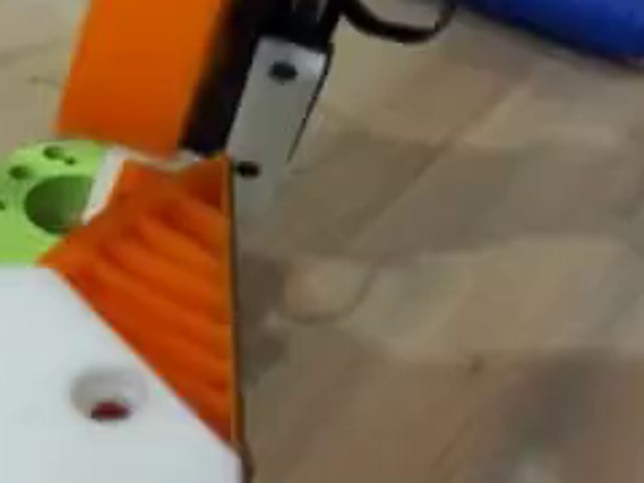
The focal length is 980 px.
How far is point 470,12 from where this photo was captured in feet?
2.015

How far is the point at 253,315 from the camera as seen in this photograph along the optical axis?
1.284 ft

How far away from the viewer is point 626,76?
0.585m

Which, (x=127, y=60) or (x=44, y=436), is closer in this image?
(x=44, y=436)

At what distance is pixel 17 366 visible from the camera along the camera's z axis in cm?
10.7

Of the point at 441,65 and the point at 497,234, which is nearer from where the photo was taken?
the point at 497,234

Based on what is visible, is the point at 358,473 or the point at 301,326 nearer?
the point at 358,473

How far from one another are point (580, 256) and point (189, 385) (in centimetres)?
36.9

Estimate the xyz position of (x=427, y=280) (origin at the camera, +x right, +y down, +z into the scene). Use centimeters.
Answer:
(4.5, 1.6, 42.6)

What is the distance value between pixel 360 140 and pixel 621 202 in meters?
0.130

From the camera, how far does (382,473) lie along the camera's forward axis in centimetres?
34.9

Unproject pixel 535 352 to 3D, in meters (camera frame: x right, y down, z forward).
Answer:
(0.085, 0.044, 0.406)

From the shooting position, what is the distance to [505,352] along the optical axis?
15.86 inches

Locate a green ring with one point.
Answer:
[28, 207]

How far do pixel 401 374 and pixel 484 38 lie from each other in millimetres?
280

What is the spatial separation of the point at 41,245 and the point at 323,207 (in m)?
0.135

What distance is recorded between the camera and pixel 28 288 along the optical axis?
116 mm

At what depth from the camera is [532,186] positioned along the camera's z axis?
0.490m
